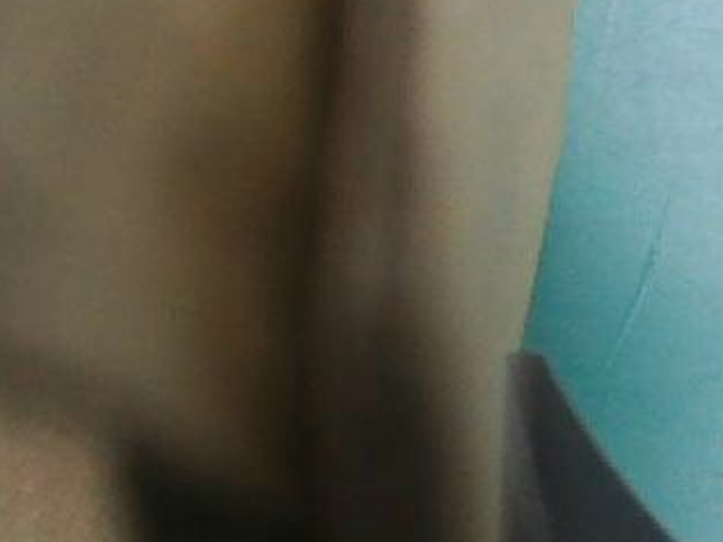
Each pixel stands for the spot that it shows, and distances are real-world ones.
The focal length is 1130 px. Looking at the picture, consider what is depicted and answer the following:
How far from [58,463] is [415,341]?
2.72 inches

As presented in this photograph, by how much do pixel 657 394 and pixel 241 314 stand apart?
85 mm

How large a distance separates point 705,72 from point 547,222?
45 mm

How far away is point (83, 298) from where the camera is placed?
0.226 meters

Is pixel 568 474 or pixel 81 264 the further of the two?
pixel 81 264

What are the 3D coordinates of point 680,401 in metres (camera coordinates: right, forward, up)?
(0.065, 0.231, -0.026)

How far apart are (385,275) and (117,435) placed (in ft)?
0.187

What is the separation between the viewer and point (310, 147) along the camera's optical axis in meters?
0.227

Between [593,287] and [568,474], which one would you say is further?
[593,287]

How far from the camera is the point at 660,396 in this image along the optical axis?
0.231 meters

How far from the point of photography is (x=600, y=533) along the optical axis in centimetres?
8.6

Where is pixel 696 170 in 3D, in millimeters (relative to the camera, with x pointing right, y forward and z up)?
(68, 226, 20)

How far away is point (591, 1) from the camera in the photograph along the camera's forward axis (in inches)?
8.90

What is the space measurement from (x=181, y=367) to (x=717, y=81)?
12.0 centimetres

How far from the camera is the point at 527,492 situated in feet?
0.309

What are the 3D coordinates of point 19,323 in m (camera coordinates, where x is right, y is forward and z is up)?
(-0.065, 0.226, -0.009)

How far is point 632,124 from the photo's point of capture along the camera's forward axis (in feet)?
0.744

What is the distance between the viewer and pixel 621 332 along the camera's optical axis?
231mm

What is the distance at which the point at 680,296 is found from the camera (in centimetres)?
22.9

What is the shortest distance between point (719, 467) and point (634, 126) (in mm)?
71
